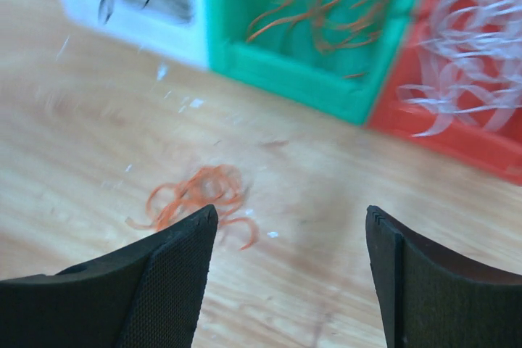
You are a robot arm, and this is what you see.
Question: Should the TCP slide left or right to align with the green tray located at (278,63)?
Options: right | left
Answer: left

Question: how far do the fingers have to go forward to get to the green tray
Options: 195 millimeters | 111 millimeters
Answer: 111 millimeters

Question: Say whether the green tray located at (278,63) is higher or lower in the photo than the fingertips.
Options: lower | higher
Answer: higher

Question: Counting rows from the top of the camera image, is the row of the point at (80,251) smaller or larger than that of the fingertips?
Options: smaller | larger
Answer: larger

